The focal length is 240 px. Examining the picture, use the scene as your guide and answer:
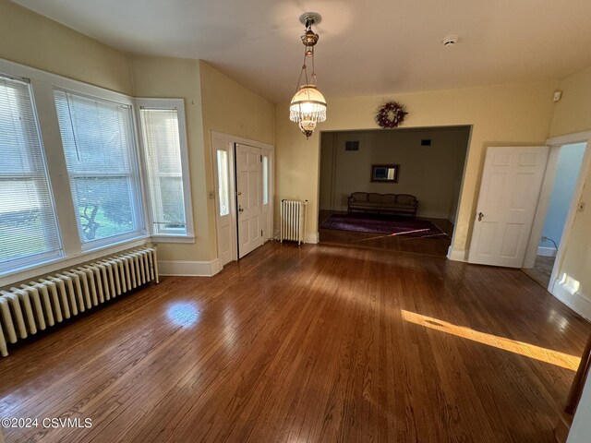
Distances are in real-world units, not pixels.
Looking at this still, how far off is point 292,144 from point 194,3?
10.5 feet

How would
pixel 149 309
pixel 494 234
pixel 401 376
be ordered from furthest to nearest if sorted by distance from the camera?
pixel 494 234
pixel 149 309
pixel 401 376

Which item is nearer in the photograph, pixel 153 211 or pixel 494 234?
pixel 153 211

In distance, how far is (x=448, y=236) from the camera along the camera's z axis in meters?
5.95

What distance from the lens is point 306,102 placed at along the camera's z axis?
205 centimetres

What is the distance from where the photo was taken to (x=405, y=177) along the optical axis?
830 cm

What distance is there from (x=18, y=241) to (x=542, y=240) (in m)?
7.57

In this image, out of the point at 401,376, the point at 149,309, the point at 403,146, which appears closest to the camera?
the point at 401,376

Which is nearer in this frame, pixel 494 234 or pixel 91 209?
pixel 91 209

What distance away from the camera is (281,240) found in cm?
535

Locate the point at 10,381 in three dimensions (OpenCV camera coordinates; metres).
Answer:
(-2.09, 1.18, 1.78)

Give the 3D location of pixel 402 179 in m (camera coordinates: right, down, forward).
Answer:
(3.66, -1.44, 8.34)

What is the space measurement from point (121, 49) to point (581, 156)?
6980mm

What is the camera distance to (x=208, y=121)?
3232mm

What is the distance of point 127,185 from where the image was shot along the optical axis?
3072 millimetres

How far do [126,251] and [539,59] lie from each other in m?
5.50

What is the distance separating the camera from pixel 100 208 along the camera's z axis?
279 centimetres

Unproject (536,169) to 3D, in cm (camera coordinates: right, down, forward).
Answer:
(363, -79, 366)

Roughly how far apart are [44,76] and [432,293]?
476 centimetres

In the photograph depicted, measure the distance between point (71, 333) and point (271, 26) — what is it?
345cm

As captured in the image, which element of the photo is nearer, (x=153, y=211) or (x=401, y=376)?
(x=401, y=376)

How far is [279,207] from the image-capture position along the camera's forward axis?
5418mm

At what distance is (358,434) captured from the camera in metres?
1.46
